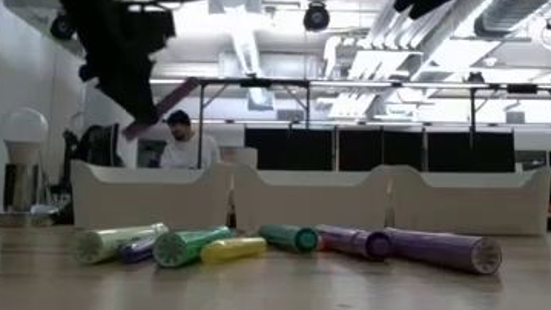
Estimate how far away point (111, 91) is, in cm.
61.0
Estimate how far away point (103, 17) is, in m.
0.562
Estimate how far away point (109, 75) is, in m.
0.613
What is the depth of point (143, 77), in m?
0.592
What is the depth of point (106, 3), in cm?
56.5
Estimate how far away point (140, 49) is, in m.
0.522
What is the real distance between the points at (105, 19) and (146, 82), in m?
0.082
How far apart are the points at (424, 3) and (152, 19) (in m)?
0.329
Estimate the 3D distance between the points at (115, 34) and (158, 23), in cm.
5.5
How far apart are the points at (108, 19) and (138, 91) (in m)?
0.087
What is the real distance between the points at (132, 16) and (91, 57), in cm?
6.8
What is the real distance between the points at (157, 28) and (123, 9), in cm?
4.3
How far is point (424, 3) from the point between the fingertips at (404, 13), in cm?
3.0
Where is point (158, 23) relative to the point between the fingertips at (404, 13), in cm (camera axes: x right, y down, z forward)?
-29.6, 1.4, -0.5
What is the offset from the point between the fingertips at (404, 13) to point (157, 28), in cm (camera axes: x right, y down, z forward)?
-29.8, 2.0, -0.6
